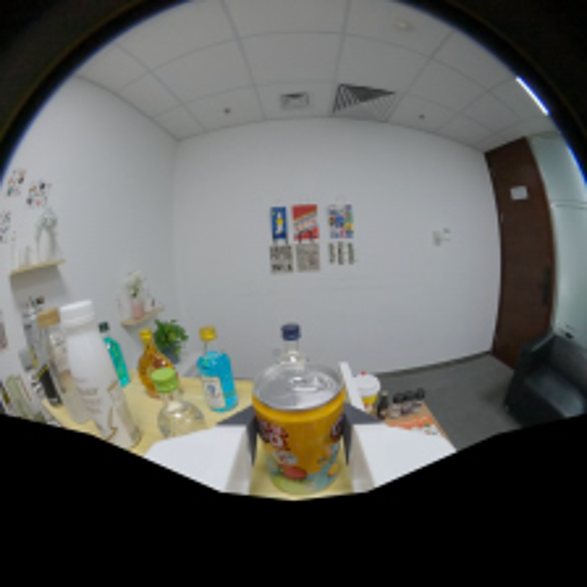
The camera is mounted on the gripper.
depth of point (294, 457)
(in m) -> 0.11 metres
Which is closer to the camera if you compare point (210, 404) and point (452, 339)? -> point (210, 404)
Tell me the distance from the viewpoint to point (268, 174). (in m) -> 1.77 metres
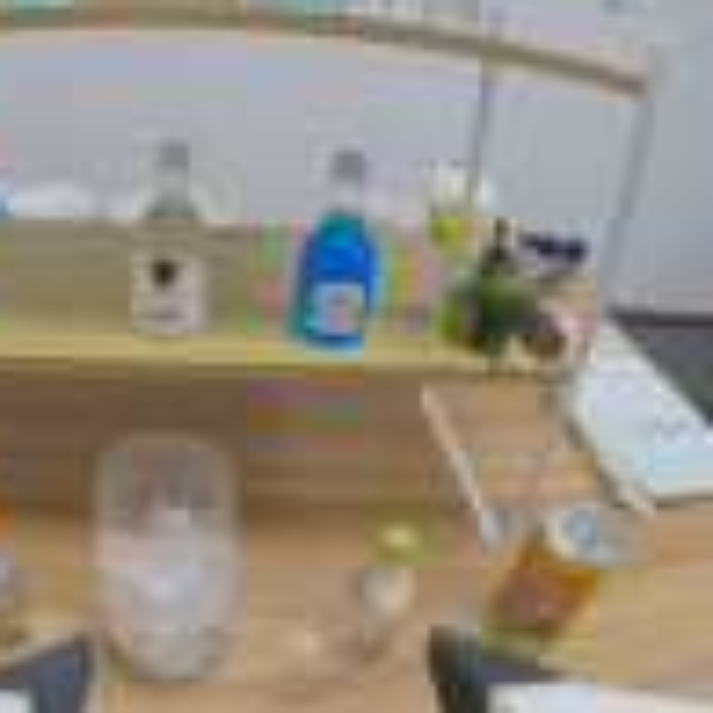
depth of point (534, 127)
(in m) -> 2.19 metres
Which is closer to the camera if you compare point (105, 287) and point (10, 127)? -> point (105, 287)
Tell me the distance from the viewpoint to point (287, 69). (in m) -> 1.90 metres
